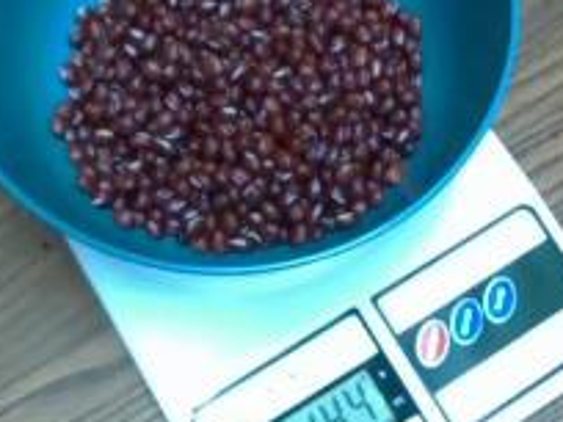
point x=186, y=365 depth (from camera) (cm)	30.9
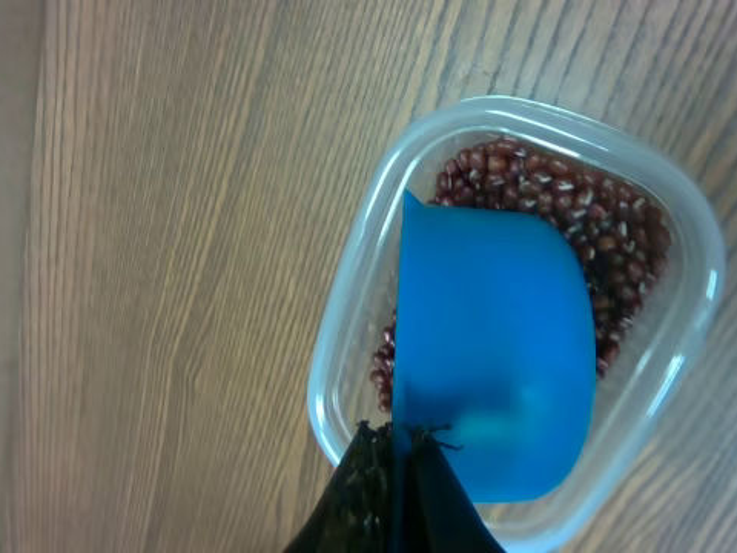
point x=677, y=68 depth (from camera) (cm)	18.6
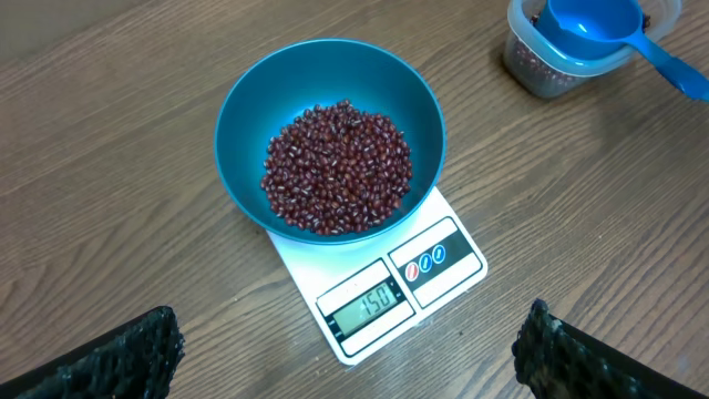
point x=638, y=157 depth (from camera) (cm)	37.3
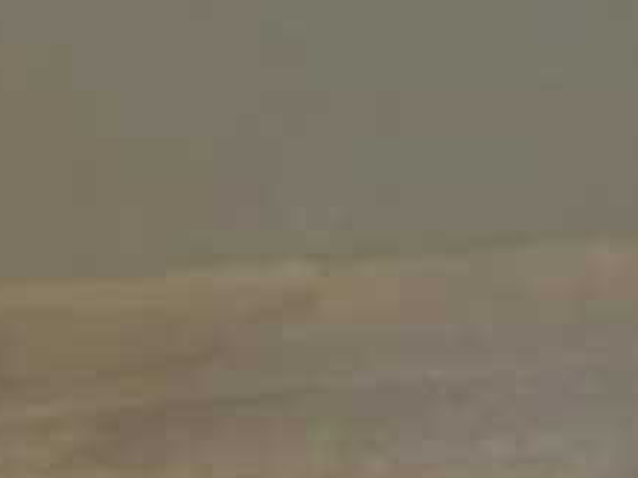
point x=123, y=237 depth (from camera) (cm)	64.9
